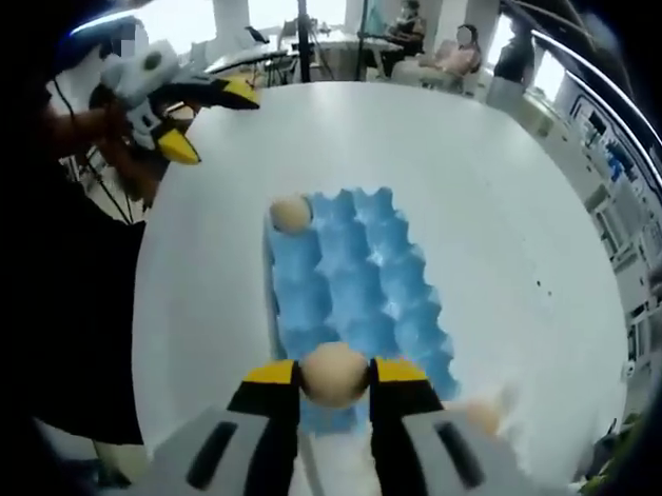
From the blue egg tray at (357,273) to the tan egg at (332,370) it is 117 millimeters.
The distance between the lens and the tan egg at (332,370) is 95 millimeters.
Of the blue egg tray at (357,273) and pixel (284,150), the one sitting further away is pixel (284,150).
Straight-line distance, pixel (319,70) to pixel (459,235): 3243 millimeters.
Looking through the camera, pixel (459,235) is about 263 millimeters away.
